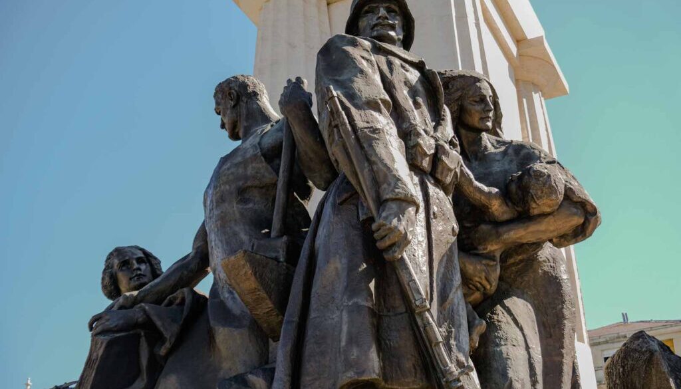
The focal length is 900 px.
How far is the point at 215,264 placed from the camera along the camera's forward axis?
5.47 metres

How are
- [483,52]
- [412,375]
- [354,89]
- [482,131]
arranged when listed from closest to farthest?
[412,375]
[354,89]
[482,131]
[483,52]

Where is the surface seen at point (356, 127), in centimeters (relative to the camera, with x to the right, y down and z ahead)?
(8, -34, 460)

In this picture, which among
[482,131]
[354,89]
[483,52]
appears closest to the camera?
[354,89]

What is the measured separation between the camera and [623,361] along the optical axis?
18.9 feet

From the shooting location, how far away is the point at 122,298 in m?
5.71

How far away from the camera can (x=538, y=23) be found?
9.70m

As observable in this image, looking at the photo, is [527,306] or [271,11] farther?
[271,11]

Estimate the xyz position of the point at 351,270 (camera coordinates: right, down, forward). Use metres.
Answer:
(0.05, 0.36, 4.29)

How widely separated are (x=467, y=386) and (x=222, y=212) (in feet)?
6.81

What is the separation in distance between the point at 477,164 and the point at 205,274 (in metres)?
1.93

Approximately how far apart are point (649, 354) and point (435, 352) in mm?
2205

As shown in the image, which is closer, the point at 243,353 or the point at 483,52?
the point at 243,353

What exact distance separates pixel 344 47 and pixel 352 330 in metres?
1.73

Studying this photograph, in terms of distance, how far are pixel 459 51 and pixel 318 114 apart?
3102 mm

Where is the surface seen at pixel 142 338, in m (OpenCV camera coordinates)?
(-1.19, 0.87, 5.42)

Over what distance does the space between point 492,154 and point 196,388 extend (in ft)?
7.39

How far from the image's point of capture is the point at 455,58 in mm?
7504

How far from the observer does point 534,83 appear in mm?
9297

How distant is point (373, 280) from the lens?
4277mm

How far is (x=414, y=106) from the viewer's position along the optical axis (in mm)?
5023

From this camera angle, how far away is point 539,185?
496 cm

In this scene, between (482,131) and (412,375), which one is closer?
(412,375)
